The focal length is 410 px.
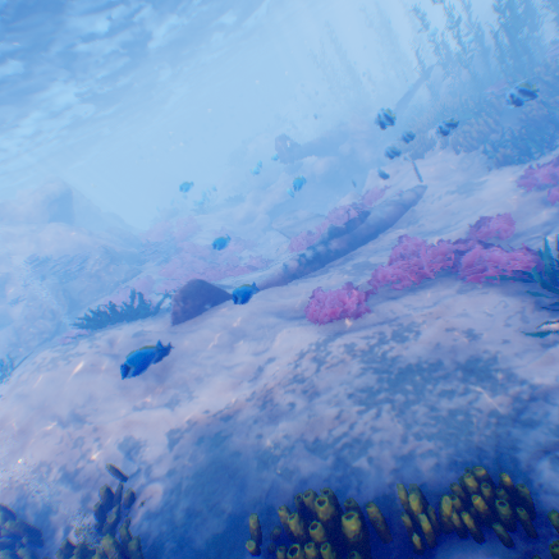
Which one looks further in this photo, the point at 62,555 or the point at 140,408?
the point at 140,408

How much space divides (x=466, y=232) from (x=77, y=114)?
32728 mm

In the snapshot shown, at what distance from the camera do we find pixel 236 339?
9570mm

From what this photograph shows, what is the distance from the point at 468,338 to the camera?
24.4ft

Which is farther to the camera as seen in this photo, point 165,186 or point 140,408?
point 165,186

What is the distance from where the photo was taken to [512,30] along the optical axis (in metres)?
15.7

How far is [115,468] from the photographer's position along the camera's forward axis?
725cm

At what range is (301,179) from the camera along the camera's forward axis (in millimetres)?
12581

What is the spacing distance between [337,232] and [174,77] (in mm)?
36075

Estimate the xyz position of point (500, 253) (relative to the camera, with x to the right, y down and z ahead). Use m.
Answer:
(4.64, -0.55, 8.52)

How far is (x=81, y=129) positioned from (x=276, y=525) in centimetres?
4224

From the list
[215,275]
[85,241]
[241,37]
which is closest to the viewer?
[215,275]

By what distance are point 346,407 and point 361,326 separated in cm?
225

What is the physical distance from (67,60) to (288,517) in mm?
24628

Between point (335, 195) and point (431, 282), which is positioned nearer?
point (431, 282)

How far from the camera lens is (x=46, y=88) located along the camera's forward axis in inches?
925

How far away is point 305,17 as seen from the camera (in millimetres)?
53104

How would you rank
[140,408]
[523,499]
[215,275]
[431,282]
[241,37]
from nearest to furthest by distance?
[523,499] → [140,408] → [431,282] → [215,275] → [241,37]

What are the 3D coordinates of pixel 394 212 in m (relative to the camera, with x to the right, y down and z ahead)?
(4.00, -2.33, 14.08)

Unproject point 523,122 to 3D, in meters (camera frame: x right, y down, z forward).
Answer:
(8.74, -5.65, 14.36)

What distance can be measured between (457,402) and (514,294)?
9.72 feet

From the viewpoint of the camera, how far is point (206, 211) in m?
30.6

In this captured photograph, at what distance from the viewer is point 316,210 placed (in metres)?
29.0
